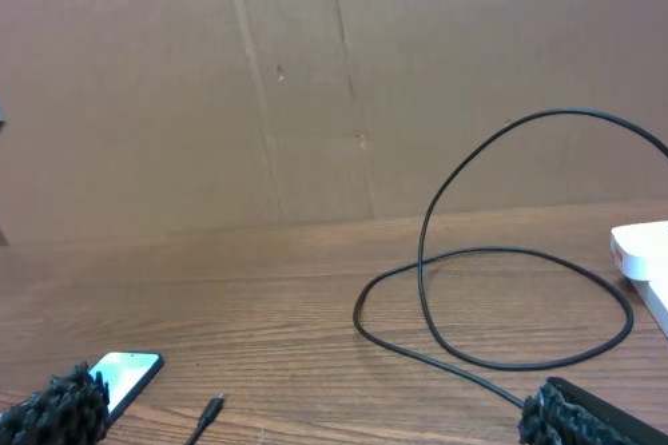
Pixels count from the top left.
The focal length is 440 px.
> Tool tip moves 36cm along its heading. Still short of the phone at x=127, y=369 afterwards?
no
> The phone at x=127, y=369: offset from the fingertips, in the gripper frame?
left: 19.9cm, down: 22.3cm, forward: 26.0cm
